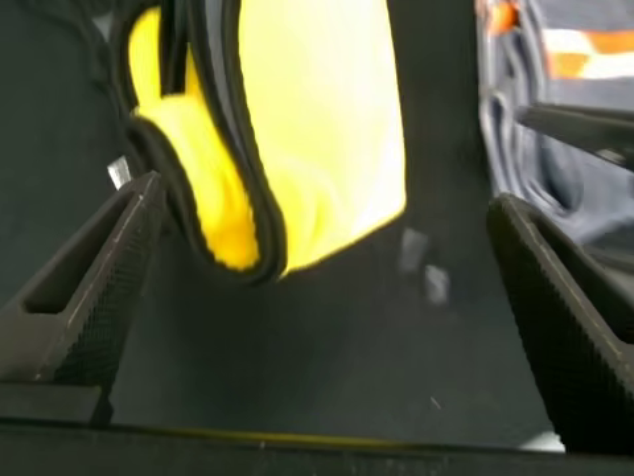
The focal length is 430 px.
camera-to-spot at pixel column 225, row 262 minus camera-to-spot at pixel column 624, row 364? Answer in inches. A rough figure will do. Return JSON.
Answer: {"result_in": 5}
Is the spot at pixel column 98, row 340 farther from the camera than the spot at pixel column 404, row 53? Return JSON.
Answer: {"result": false}
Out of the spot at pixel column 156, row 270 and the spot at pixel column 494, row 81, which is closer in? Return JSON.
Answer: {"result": "spot at pixel column 156, row 270"}
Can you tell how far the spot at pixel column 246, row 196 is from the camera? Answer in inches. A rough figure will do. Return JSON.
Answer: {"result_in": 8}
